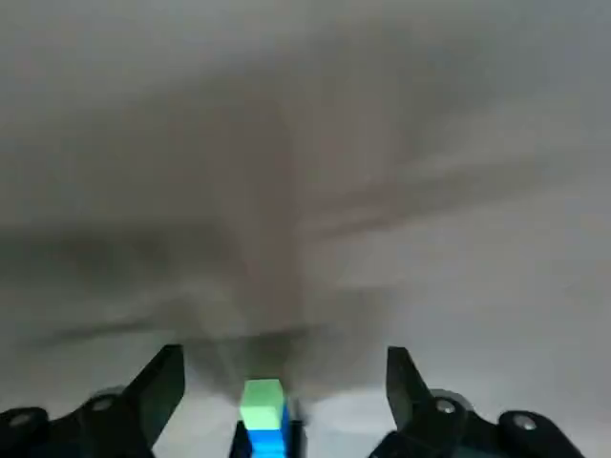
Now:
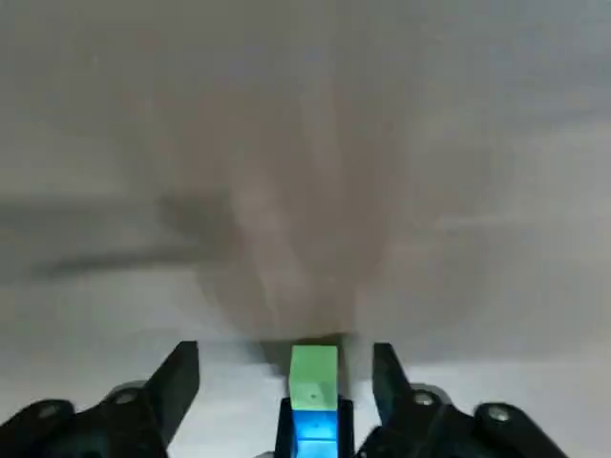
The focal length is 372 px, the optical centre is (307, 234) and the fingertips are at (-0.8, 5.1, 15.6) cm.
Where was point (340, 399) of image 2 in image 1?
[288, 420]
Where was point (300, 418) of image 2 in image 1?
[253, 436]
